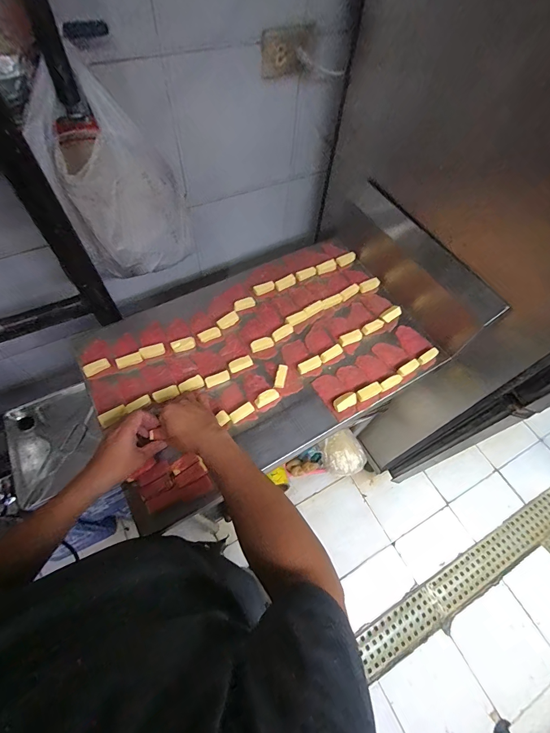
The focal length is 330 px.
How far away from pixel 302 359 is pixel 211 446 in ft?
0.96

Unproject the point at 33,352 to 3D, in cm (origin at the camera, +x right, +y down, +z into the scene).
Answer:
(-73.4, -4.2, 100.4)

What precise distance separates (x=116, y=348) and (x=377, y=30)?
80.8 centimetres

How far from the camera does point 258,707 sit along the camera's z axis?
20.0 centimetres

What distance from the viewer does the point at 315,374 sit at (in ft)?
2.21

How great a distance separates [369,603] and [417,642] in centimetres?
18.6

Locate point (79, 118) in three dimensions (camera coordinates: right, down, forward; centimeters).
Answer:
(-31.6, -40.0, 53.3)

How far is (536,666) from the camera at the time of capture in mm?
1189

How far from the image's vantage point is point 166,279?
1.02 m

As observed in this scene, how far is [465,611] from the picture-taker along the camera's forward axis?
51.70 inches

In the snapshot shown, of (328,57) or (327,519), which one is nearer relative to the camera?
(328,57)

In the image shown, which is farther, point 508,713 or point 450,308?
point 508,713

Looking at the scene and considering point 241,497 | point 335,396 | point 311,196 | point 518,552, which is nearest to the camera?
point 241,497

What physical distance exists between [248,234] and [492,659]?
69.57 inches

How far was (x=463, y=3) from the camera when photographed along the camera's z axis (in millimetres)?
568

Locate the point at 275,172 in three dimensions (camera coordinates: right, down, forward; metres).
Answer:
(0.001, -0.561, 0.955)

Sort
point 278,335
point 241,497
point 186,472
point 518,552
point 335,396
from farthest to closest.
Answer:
1. point 518,552
2. point 278,335
3. point 335,396
4. point 186,472
5. point 241,497

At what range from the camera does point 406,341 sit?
29.02 inches

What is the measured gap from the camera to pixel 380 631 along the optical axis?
1.23 m

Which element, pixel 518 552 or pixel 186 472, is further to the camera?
pixel 518 552

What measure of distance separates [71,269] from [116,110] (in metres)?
0.28

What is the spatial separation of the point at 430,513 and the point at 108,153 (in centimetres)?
160.8

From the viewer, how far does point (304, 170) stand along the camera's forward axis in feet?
3.23
